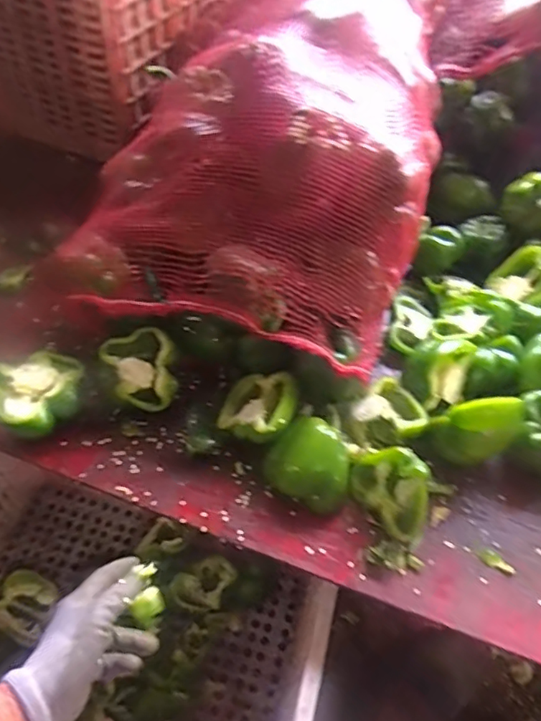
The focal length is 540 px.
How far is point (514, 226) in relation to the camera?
0.77 metres

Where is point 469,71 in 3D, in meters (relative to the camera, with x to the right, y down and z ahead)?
(0.314, -0.456, 0.846)

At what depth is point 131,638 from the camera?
1.599 feet

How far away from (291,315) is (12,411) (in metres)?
0.31

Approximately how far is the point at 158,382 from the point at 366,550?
0.28 meters

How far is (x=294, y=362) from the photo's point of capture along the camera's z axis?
60.8 centimetres

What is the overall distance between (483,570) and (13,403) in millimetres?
507

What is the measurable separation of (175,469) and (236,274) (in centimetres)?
21.8

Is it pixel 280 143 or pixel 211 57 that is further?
pixel 211 57

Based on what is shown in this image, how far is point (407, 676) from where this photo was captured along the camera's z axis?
761mm

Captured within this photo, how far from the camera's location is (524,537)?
55.1 centimetres

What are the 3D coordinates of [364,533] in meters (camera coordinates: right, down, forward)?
(0.094, 0.174, 0.540)

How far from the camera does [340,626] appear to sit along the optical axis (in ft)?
2.72

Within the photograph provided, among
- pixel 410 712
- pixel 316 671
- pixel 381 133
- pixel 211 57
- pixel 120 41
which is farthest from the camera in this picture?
pixel 120 41

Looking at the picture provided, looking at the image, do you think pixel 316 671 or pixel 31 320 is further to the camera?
pixel 31 320

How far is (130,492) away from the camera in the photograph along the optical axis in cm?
56.3

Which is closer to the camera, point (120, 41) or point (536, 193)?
point (536, 193)

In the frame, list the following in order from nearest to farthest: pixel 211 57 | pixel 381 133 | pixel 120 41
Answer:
1. pixel 381 133
2. pixel 211 57
3. pixel 120 41

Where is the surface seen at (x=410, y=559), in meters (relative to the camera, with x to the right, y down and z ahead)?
(0.137, 0.195, 0.526)

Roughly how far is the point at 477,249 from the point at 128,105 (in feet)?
2.02

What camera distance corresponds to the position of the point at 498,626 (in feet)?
1.63

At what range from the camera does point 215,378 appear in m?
0.67

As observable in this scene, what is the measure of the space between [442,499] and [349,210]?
321 millimetres
